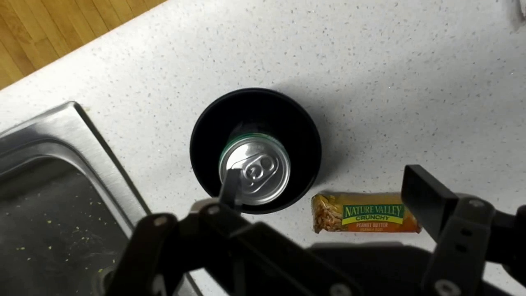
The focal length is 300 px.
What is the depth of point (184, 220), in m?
0.118
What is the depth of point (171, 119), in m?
0.330
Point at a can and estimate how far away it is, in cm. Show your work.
Location: (254, 152)
Opposite edges: (229, 141), (281, 192)
Apparent span = √((281 − 229)² + (192 − 141)²) = 73 px
Real span ≈ 5.9 cm
Distance from the camera = focal length × real span ÷ apparent span = 300 × 5.9 ÷ 73 = 24.2 cm
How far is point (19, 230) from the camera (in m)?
0.389
